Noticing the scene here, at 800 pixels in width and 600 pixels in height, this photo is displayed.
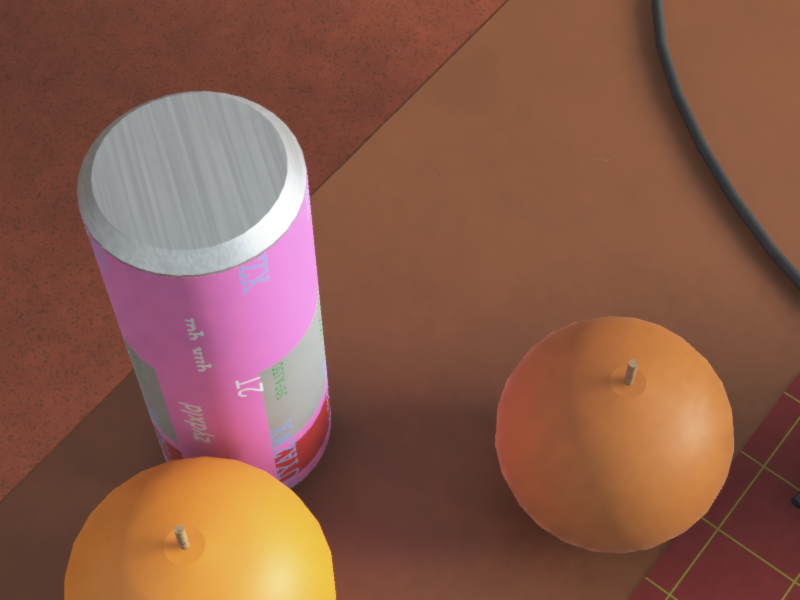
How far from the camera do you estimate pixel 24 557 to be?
1.343ft

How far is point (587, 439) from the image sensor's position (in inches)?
14.37

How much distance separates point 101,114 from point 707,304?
1340mm

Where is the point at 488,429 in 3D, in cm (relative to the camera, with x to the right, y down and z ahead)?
(2.8, 4.0, 43.1)

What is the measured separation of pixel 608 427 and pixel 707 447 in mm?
29

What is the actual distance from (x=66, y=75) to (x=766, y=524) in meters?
1.453

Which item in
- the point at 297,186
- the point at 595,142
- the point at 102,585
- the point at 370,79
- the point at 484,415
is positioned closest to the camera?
the point at 297,186

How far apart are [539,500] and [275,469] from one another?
0.254ft

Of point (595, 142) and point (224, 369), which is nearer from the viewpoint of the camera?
point (224, 369)

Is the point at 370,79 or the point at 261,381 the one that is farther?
the point at 370,79

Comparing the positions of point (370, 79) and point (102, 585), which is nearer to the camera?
point (102, 585)

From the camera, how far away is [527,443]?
375mm

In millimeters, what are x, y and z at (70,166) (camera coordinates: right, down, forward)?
(-392, -159, 1649)

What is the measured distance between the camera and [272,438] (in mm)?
383

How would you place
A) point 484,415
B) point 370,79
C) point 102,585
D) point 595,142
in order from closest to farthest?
point 102,585, point 484,415, point 595,142, point 370,79

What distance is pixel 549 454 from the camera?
37.0 centimetres

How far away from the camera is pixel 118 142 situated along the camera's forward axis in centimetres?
32.1

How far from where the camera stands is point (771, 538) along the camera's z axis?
1.350ft

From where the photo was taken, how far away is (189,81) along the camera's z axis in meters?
1.717

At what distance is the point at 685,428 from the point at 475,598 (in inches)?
3.28

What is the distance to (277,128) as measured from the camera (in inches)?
12.76

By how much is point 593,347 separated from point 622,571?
0.074 metres

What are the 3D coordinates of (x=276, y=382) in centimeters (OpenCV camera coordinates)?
(-3.2, 2.1, 36.0)
